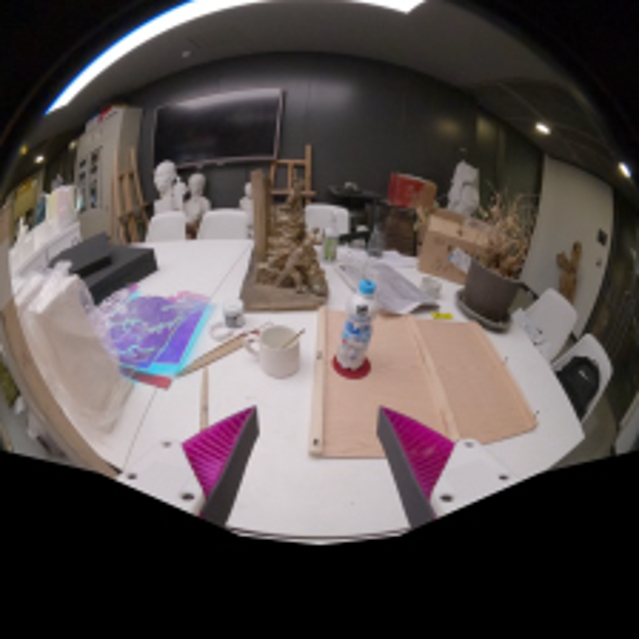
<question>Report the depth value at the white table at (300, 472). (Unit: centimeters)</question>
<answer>35.1 cm.</answer>
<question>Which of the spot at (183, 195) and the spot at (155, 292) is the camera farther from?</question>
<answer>The spot at (183, 195).</answer>
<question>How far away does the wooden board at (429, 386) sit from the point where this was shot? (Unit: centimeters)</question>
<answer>53.0 cm.</answer>
